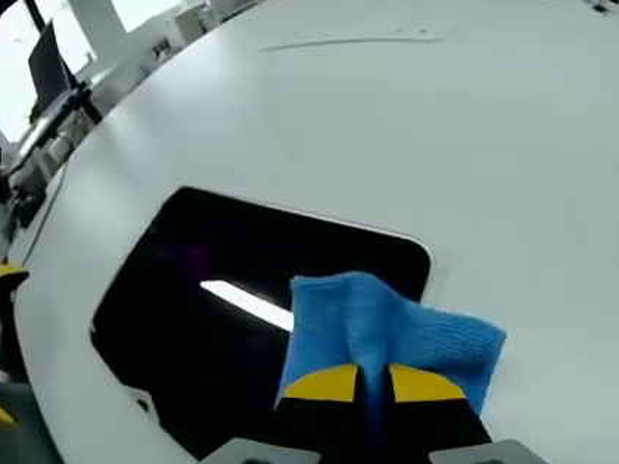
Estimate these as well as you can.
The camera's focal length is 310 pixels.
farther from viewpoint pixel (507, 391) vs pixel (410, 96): pixel (410, 96)
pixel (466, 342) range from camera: 9.7 cm
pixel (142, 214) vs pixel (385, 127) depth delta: 4.6 cm
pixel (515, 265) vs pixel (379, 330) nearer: pixel (379, 330)
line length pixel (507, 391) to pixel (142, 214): 31.6 cm
